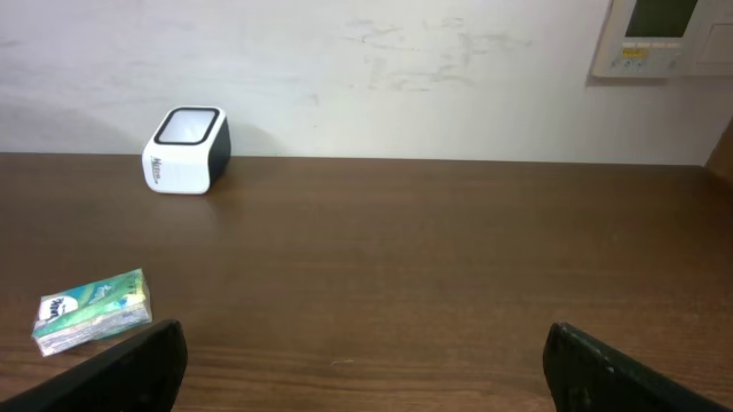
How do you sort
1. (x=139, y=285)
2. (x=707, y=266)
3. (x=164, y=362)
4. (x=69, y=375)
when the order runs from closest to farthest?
(x=69, y=375), (x=164, y=362), (x=139, y=285), (x=707, y=266)

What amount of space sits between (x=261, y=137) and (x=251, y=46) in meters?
0.143

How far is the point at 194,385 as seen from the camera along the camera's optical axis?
0.265 m

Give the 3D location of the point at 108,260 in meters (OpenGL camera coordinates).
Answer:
(-0.266, -0.058, -0.385)

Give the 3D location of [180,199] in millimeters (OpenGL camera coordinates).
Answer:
(-246, 7, -499)

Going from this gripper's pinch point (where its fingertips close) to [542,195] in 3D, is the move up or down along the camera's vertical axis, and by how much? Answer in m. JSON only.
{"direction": "up", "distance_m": 0.048}

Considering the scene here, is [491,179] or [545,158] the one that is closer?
[491,179]

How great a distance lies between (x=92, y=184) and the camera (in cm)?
53.6

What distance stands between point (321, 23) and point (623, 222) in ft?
1.593

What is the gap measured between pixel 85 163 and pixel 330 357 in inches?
22.13

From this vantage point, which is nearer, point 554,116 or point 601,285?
point 601,285

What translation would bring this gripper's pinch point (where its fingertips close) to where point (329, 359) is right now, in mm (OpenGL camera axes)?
(-26, -84, -190)

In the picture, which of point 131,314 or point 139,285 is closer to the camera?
point 131,314

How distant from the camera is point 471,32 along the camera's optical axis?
20.93 inches

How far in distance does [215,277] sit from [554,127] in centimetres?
55.1

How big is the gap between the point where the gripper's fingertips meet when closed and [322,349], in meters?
0.216

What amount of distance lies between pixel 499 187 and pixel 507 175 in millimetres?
45

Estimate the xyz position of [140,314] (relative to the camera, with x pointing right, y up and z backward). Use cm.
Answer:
(-18.0, -8.9, -29.8)

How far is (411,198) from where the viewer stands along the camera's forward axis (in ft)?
1.676

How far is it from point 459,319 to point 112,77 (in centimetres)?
61.7

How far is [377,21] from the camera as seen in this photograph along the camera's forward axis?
1.730 ft

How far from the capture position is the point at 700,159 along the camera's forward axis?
2.045 ft

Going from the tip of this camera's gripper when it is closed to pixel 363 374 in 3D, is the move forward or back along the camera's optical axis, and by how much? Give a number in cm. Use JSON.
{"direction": "forward", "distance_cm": 17.9}

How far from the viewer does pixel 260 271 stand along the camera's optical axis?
37.4cm

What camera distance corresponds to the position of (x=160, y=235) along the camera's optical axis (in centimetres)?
42.6

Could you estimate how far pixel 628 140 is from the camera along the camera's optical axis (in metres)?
0.610

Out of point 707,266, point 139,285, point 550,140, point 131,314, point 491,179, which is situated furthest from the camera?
point 550,140
